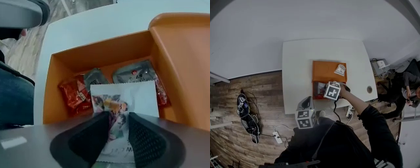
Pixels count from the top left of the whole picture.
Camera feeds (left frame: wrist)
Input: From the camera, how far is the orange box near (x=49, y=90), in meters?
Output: 0.101
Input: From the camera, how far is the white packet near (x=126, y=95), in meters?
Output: 0.112
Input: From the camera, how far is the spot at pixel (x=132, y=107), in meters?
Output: 0.111
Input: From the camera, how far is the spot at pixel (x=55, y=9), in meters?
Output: 2.047
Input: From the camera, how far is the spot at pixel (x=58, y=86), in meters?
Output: 0.118
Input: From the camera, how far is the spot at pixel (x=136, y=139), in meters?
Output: 0.093
